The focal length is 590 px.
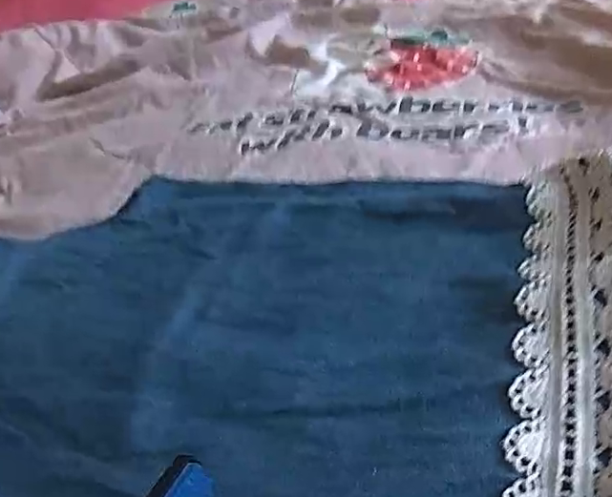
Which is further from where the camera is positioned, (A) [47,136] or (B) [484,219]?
(A) [47,136]

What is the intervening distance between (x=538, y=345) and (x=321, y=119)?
0.244 meters

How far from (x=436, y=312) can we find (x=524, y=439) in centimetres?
6.3

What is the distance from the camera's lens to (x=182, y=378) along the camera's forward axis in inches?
8.81

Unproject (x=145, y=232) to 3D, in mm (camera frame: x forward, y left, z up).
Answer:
(324, 91, 10)

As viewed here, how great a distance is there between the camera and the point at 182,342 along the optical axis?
23.8 cm

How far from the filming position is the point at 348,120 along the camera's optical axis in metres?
0.374

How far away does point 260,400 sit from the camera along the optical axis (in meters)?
0.206

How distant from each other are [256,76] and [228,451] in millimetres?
362

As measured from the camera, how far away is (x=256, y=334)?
0.231 metres

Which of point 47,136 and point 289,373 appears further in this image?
point 47,136

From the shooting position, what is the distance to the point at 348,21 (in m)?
0.525

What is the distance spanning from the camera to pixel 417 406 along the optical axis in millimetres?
184

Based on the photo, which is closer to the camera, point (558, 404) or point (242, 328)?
point (558, 404)

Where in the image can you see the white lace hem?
(609, 410)

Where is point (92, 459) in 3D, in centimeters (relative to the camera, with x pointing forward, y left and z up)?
(21.2, 8.8, -8.0)

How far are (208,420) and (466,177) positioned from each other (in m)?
0.178

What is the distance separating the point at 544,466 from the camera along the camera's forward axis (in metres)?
0.152
